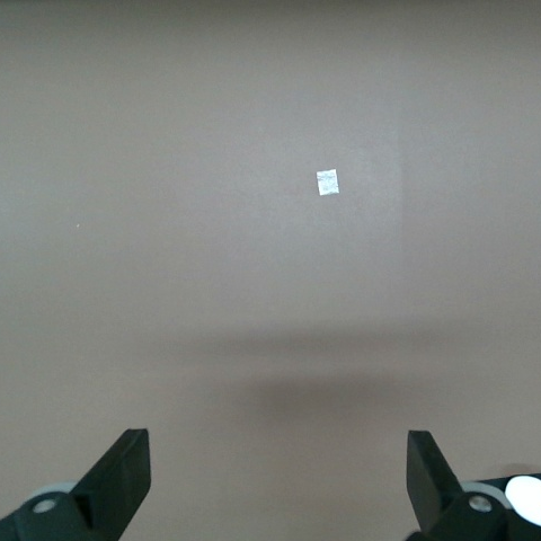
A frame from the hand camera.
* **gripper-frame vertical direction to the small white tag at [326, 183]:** up
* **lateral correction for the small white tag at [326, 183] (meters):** 0.034 right
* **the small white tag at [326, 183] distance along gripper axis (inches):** 15.4
